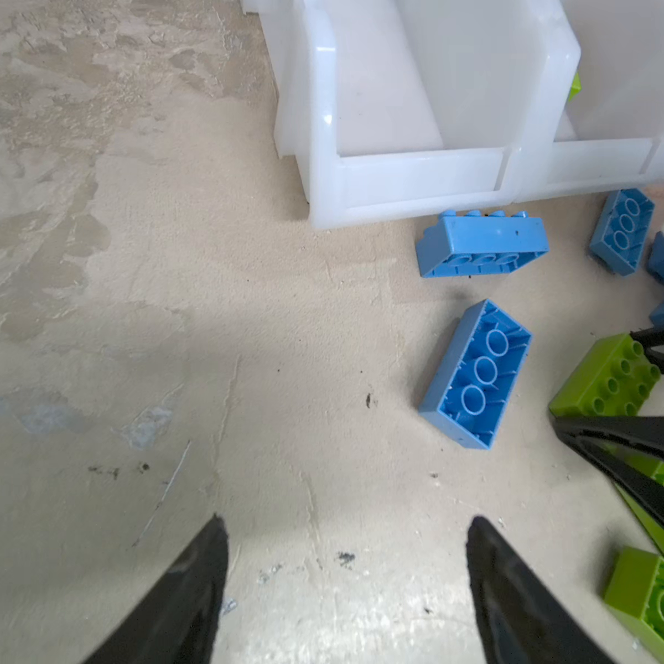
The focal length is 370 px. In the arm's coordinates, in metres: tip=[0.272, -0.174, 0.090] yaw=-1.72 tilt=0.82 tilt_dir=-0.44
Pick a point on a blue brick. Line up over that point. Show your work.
Blue brick: pixel (465, 402)
Where the gripper would land: (293, 499)
Gap right in the picture ≈ 0.081 m
Gap up in the picture ≈ 0.039 m
Picture right, in the arm's axes = (cos(yaw), sin(yaw)) = (cos(-1.72), sin(-1.72)) = (-0.149, -0.989)
Picture up, in the arm's axes = (-sin(yaw), cos(yaw)) = (0.989, -0.149)
Move = gap right × picture right + gap up × picture up = 0.081 × (-0.149, -0.989) + 0.039 × (0.989, -0.149) = (0.027, -0.086) m
New position = tip + move = (0.272, -0.174) + (0.027, -0.086) = (0.299, -0.260) m
Distance to move = √(0.027² + (-0.086)²) = 0.090 m
Lined up before the move (within 0.02 m)? 0.090 ≥ 0.02, so no
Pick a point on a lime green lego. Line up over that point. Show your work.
Lime green lego: pixel (653, 602)
Where the gripper would land: (293, 499)
Gap right in the picture ≈ 0.177 m
Gap up in the picture ≈ -0.049 m
Picture right, in the arm's axes = (cos(yaw), sin(yaw)) = (cos(-1.72), sin(-1.72)) = (-0.149, -0.989)
Picture up, in the arm's axes = (-sin(yaw), cos(yaw)) = (0.989, -0.149)
Move = gap right × picture right + gap up × picture up = 0.177 × (-0.149, -0.989) + (-0.049) × (0.989, -0.149) = (-0.075, -0.168) m
New position = tip + move = (0.272, -0.174) + (-0.075, -0.168) = (0.197, -0.342) m
Distance to move = √((-0.075)² + (-0.168)²) = 0.184 m
Lined up before the move (within 0.02 m)? 0.184 ≥ 0.02, so no
